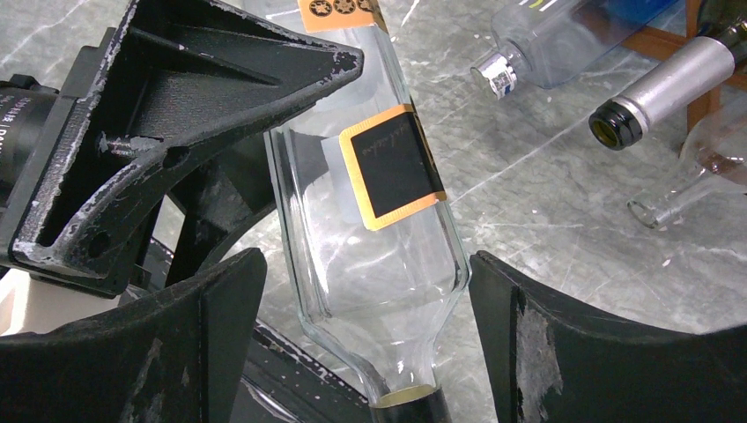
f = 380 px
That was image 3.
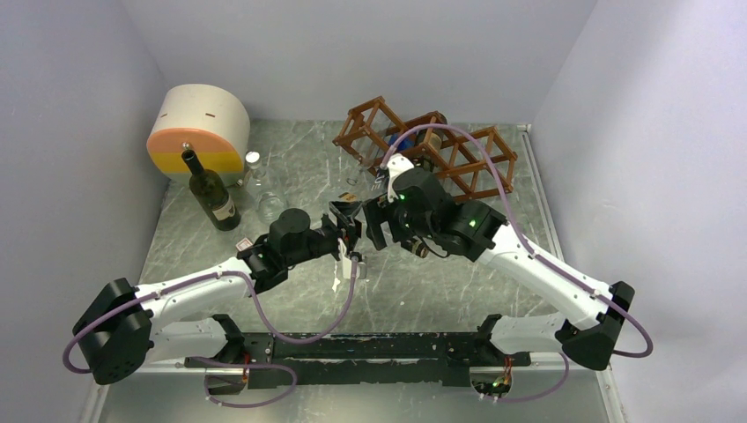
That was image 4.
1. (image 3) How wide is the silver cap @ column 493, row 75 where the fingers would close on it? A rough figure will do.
1 in
